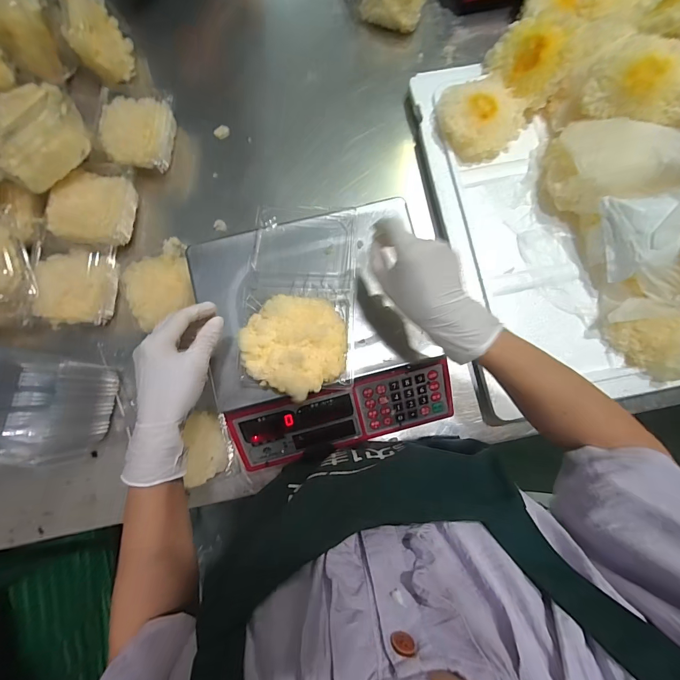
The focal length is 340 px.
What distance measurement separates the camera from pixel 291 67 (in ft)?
1.96

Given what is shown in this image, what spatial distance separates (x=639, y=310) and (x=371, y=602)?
0.51m

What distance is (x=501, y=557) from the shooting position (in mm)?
217

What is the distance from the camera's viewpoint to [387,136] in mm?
596

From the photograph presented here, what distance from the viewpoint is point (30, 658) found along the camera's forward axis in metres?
0.61

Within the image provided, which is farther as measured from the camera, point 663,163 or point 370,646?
point 663,163

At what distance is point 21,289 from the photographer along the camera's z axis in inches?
18.87

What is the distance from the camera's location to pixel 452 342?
0.31m

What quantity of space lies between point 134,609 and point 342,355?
0.30 meters

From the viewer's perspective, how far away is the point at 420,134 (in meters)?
0.56

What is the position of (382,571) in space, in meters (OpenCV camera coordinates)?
(0.026, 0.144, 0.214)

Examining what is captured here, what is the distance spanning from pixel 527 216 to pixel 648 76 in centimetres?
20.2

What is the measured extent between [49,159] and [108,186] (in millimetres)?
71

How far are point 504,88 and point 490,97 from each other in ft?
0.12

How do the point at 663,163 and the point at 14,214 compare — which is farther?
the point at 14,214

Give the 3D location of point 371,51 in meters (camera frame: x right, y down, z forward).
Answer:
(0.057, -0.514, 0.613)

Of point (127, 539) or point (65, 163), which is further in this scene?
point (65, 163)

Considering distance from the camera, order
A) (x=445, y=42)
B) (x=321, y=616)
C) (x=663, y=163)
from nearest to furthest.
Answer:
(x=321, y=616) → (x=663, y=163) → (x=445, y=42)

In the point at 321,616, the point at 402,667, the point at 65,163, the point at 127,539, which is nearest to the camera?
the point at 402,667

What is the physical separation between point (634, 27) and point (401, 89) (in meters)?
0.33

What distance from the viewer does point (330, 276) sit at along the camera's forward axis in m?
0.44

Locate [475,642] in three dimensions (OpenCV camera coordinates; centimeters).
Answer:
(6.9, 15.4, 17.5)

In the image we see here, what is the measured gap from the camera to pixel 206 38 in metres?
0.68
